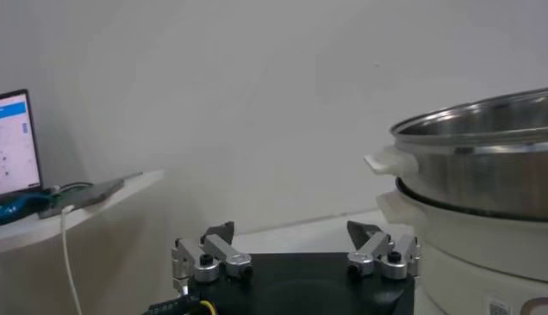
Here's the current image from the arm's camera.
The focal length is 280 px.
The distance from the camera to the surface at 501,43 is 58 cm.
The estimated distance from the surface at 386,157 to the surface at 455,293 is 16 cm.
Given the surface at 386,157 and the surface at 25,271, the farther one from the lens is the surface at 25,271.
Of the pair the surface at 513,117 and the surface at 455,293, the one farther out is the surface at 513,117.
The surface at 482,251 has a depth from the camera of 25 cm.
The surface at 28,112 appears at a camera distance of 65 cm.
